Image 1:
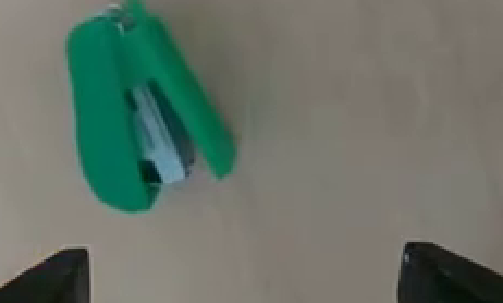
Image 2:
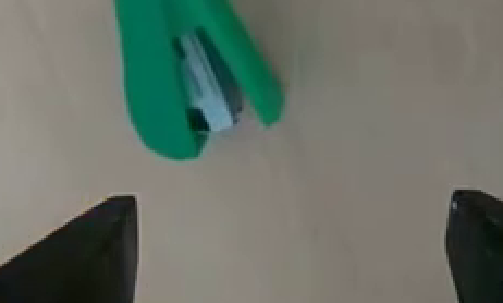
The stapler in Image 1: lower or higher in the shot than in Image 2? Lower
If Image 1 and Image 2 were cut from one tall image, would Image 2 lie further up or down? Down
